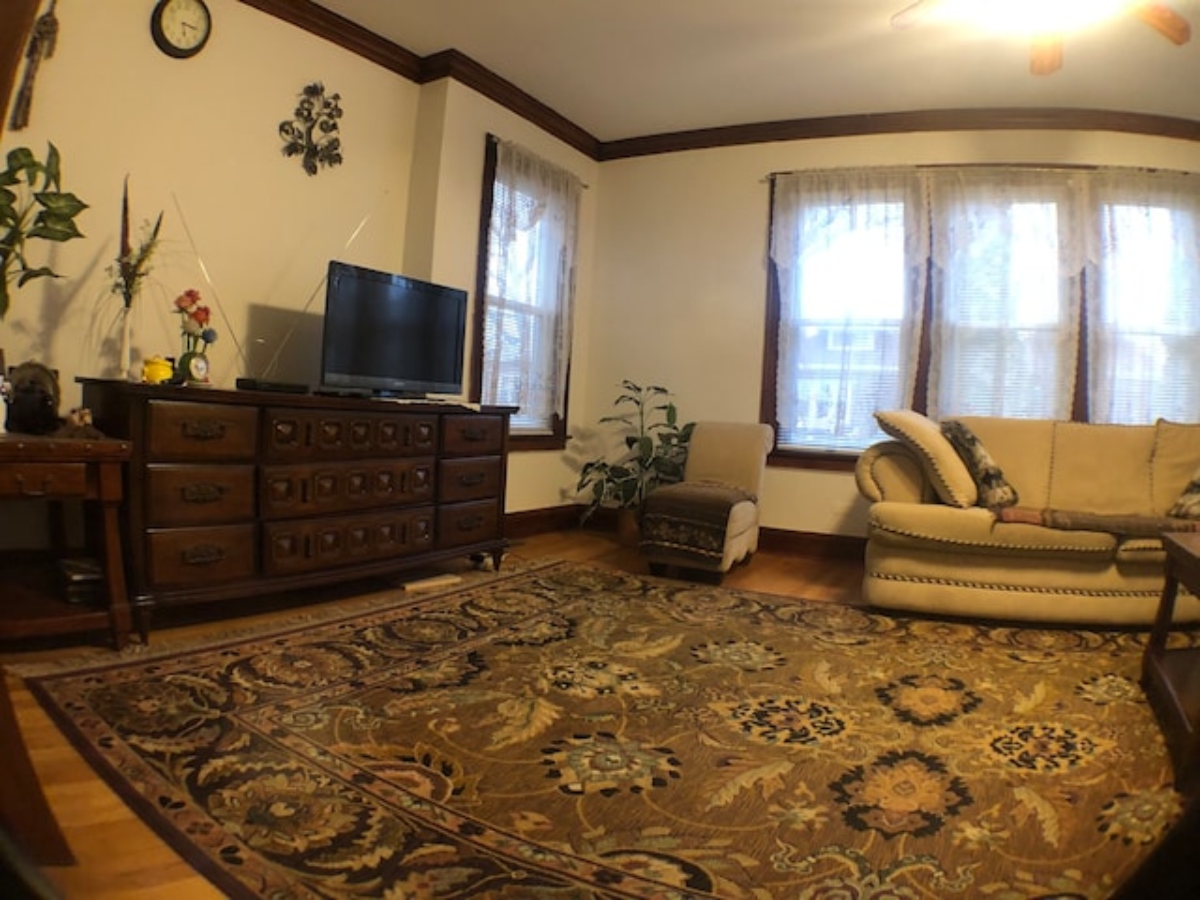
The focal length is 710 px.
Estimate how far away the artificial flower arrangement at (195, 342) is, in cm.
264.1
